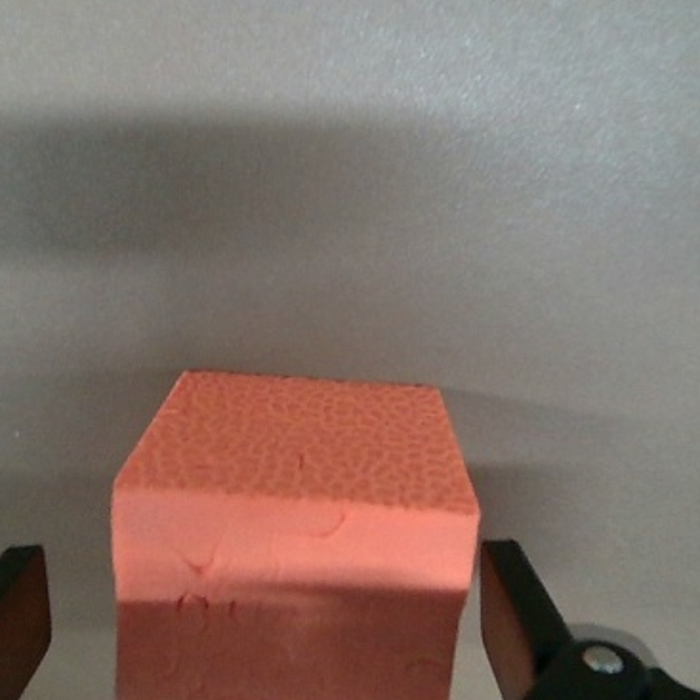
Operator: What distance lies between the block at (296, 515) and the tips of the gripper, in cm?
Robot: 5 centimetres
